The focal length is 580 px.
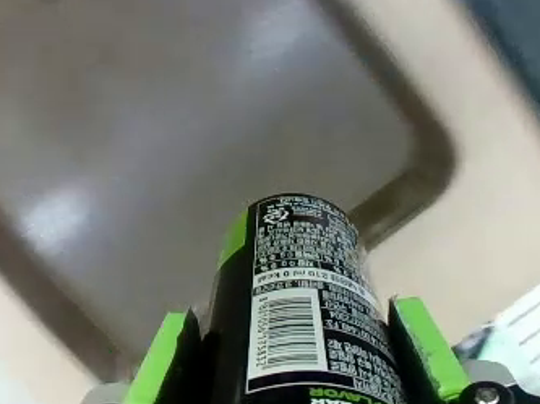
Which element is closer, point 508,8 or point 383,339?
point 383,339

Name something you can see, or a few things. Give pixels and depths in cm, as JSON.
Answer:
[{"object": "brown tray", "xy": [172, 81], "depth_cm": 33.7}]

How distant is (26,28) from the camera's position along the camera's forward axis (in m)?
0.33

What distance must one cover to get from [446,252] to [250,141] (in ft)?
0.48

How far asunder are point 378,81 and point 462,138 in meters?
0.06

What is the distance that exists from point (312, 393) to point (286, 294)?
0.107ft

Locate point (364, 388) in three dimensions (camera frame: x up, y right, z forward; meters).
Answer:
(-0.036, 0.018, 0.107)

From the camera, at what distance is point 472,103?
0.33m

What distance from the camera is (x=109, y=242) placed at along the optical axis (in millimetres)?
379

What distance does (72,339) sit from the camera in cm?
38.9

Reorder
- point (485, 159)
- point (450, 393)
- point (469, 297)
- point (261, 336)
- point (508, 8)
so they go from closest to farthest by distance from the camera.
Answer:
1. point (450, 393)
2. point (261, 336)
3. point (508, 8)
4. point (485, 159)
5. point (469, 297)

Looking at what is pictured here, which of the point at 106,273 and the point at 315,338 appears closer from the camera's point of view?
the point at 315,338

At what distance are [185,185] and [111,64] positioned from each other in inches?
3.45

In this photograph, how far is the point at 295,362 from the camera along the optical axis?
0.11m

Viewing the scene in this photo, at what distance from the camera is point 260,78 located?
0.33m

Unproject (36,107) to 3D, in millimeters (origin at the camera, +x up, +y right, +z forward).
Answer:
(59, -149, 349)

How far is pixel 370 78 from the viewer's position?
328 mm

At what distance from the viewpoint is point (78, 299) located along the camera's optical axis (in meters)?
0.40
